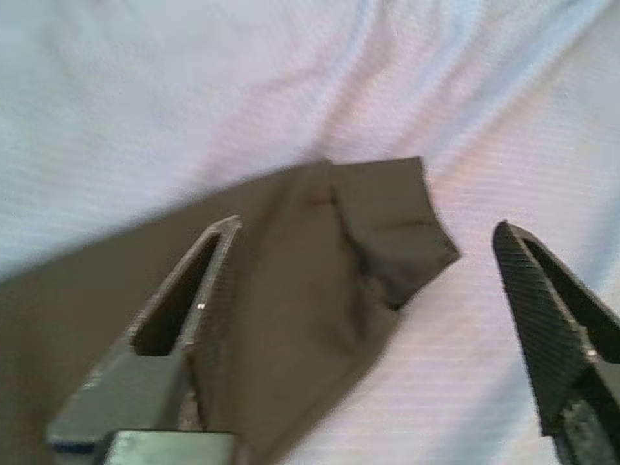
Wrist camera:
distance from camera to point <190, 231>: 25.6cm
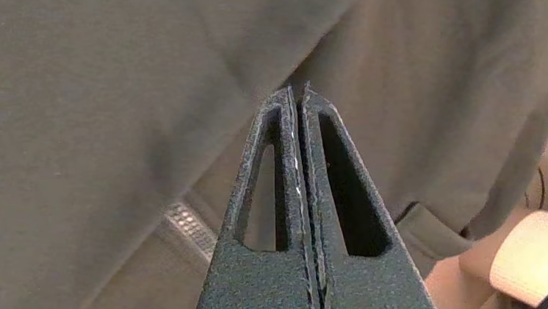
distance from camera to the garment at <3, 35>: 15.6cm
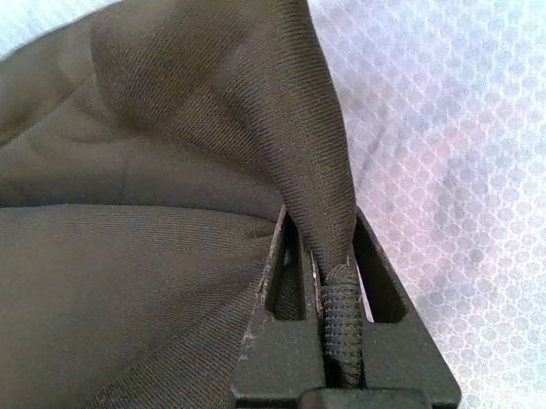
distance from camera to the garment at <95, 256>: 17.1cm
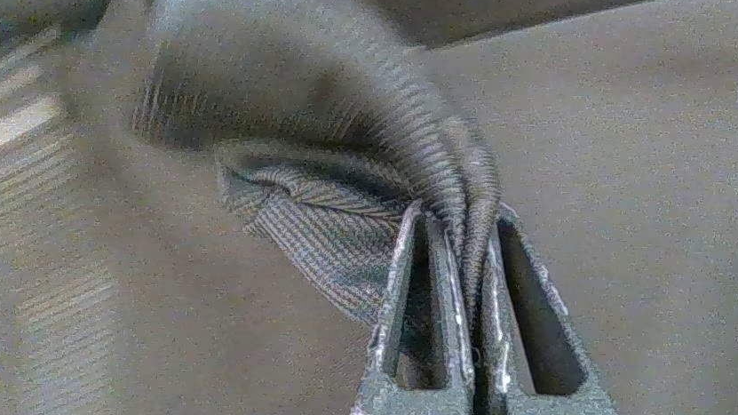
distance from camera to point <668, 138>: 16.7cm
